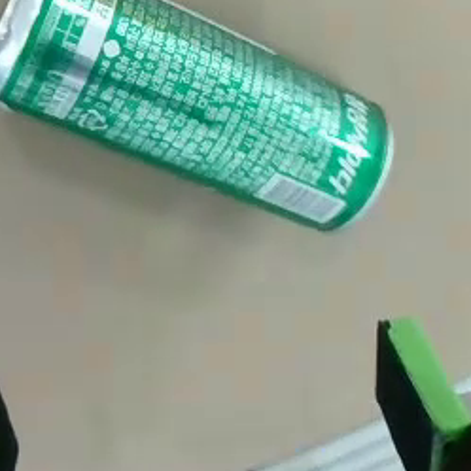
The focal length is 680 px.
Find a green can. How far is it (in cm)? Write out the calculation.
Position in the image: (191, 91)
Edges: (162, 167), (224, 27)
Size in pixels = √((224 - 162)² + (167 - 27)²) = 153 px
Physical size ≈ 4.8 cm
Depth = focal length · physical size / size in pixels = 680 · 4.8 / 153 = 21.3 cm
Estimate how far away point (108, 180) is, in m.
0.260
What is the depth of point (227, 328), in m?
0.291
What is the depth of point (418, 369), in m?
0.121
